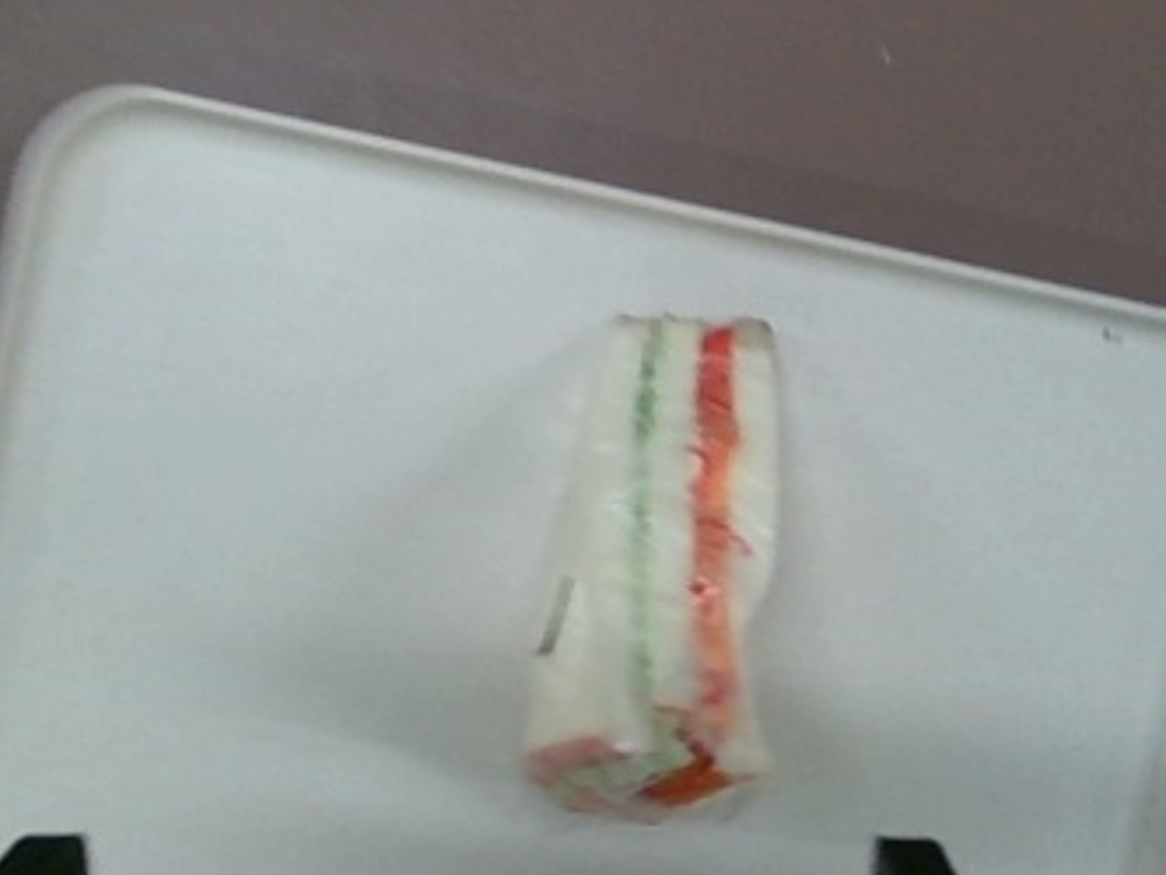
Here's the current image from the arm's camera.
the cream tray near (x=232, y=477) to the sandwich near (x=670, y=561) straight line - 130 mm.
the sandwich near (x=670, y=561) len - 147 mm.
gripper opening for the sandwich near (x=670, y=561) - 64 mm.
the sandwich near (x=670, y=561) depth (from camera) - 402 mm.
